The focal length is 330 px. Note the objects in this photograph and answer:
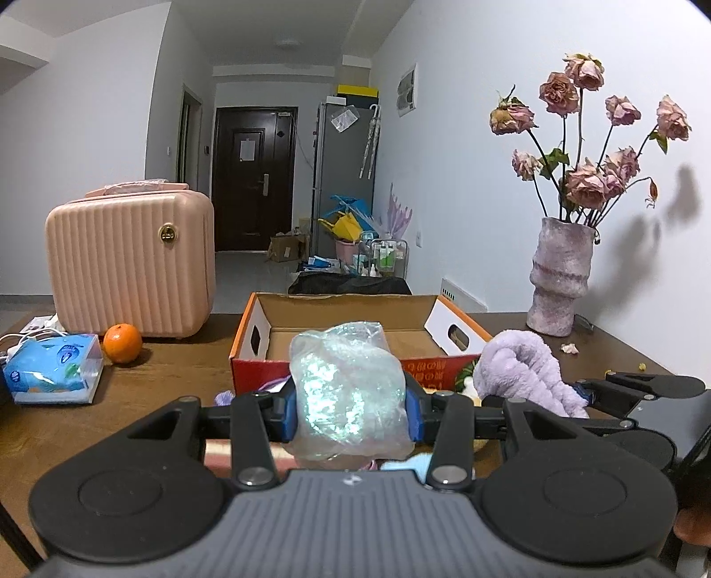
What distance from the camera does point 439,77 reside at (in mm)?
1554

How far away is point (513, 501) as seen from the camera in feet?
0.157

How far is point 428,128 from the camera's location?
1.760m

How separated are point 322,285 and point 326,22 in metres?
2.892

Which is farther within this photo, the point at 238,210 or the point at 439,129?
the point at 238,210

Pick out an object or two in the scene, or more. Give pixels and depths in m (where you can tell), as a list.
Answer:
- open cardboard box (333,311): 0.571 m
- pink suitcase (129,262): 0.424 m
- crumpled clear plastic bag (348,391)
- blue tissue pack (53,374)

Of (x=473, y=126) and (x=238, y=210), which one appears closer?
(x=473, y=126)

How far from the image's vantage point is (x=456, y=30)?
1270mm

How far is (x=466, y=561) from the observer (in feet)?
0.120

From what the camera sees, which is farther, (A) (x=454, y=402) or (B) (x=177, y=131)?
(B) (x=177, y=131)

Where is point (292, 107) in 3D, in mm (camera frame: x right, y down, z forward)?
(-857, -2672, 4078)

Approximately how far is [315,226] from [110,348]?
279.5cm

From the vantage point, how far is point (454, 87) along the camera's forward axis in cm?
140.0

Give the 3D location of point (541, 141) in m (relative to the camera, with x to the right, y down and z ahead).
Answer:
(0.607, -0.507, 0.867)

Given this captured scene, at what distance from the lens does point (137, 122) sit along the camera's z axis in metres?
1.980

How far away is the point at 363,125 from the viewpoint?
2798mm

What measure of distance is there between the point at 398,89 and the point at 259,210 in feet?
9.751

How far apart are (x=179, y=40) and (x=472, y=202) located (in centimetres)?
305.2
